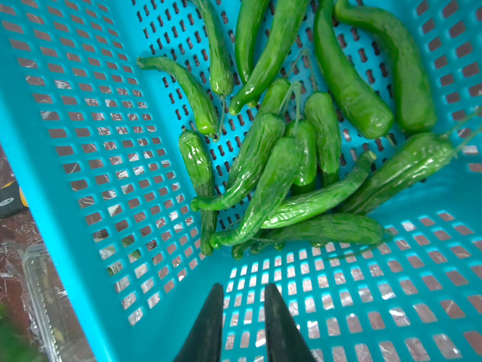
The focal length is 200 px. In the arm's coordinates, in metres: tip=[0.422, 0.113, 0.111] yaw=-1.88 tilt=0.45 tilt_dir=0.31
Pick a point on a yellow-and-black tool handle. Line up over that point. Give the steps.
Yellow-and-black tool handle: at (5, 202)
Where the gripper would land: (267, 237)
Offset right in the picture ≈ -0.340 m
Offset up in the picture ≈ 0.003 m
Picture right, in the arm's axes = (cos(yaw), sin(yaw)) = (cos(-1.88), sin(-1.88)) = (-0.304, -0.953)
Picture up, in the arm's axes = (-sin(yaw), cos(yaw)) = (0.953, -0.304)
Move = offset right × picture right + offset up × picture up = -0.340 × (-0.304, -0.953) + 0.003 × (0.953, -0.304) = (0.106, 0.323) m
Target = tip + move = (0.422, 0.113) + (0.106, 0.323) = (0.528, 0.436) m
Distance to move = √(0.106² + 0.323²) = 0.340 m
Already lined up (within 0.02 m)? 0.340 ≥ 0.02, so no
